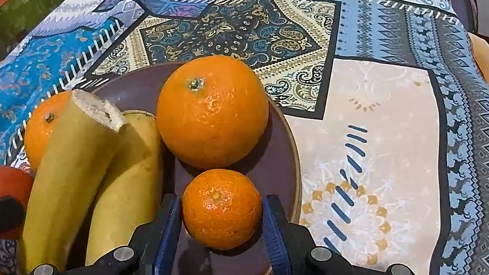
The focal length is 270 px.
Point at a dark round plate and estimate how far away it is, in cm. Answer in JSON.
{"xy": [284, 163], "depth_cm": 13.8}
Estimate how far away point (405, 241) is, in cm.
11.5
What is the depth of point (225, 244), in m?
0.108
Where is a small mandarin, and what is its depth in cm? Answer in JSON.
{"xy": [221, 209], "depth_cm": 10.6}
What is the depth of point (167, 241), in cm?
8.6
